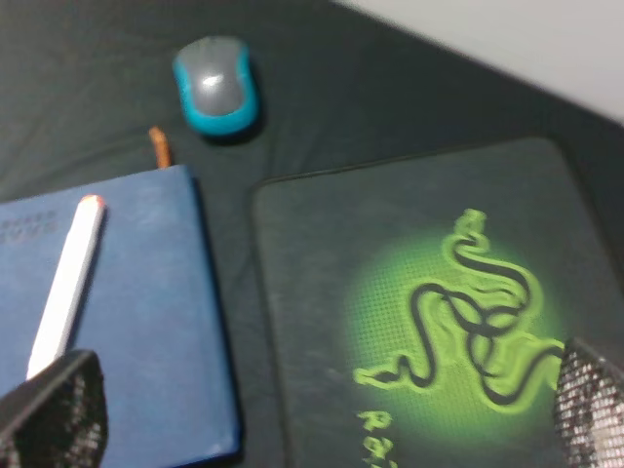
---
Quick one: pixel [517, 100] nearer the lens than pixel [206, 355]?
No
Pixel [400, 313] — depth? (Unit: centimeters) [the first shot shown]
41.2
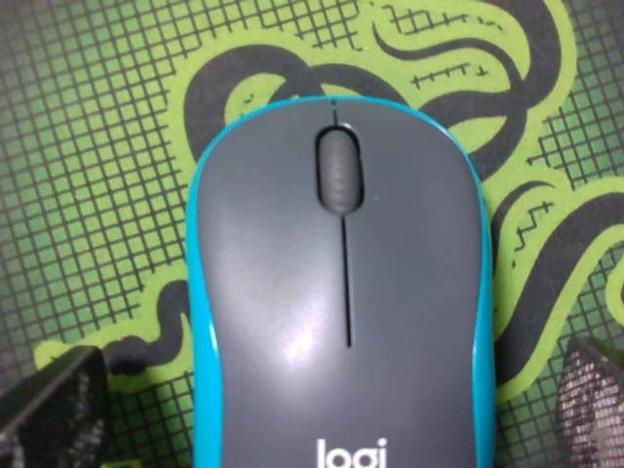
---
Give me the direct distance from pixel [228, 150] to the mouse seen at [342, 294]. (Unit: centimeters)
3.6
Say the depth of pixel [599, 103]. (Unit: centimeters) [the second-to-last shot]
47.5
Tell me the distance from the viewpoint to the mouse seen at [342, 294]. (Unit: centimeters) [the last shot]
9.8
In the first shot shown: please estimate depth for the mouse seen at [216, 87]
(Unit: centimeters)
46.1
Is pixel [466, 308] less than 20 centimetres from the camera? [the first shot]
No
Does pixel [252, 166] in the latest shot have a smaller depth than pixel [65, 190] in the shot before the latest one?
Yes
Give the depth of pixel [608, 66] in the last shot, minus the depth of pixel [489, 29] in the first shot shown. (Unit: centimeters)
-33.6
